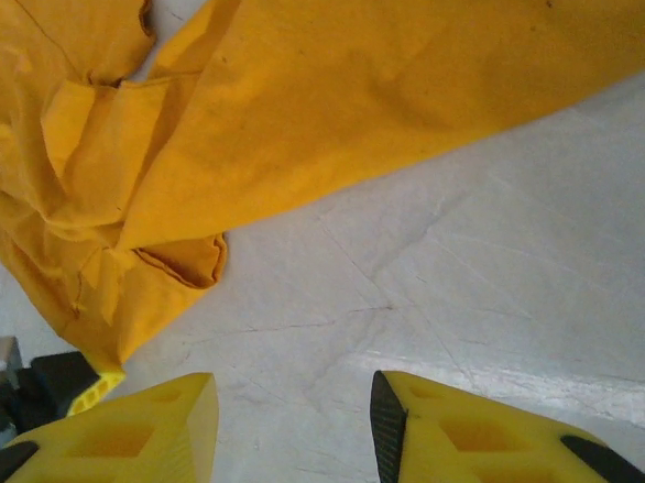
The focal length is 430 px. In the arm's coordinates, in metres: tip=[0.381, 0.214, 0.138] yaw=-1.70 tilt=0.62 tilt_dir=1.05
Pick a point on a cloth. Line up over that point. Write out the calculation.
Cloth: at (313, 81)
Spot straight below the gripper: (445, 253)
Gap right in the image ≈ -0.059 m
Gap up in the image ≈ 0.077 m
Image right, in the arm's axes = (cos(yaw), sin(yaw)) = (cos(-1.70), sin(-1.70)) = (-0.129, -0.992)
Image up, in the arm's axes = (-sin(yaw), cos(yaw)) = (0.992, -0.129)
Move = gap right × image right + gap up × image up = -0.059 × (-0.129, -0.992) + 0.077 × (0.992, -0.129) = (0.084, 0.049) m
Target = tip + move = (0.381, 0.214) + (0.084, 0.049) = (0.465, 0.263) m
Length of the move = √(0.084² + 0.049²) = 0.097 m
Lined up before moving (within 0.02 m)? 0.097 ≥ 0.02, so no
